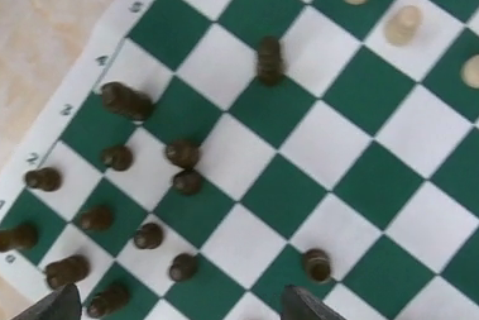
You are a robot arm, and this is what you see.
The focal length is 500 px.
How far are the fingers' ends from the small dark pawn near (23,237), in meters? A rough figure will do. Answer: About 0.18 meters from the small dark pawn near (23,237).
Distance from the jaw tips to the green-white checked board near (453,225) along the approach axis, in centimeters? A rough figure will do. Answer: The green-white checked board near (453,225): 9 centimeters.
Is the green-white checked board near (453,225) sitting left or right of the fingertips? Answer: I'm going with right.
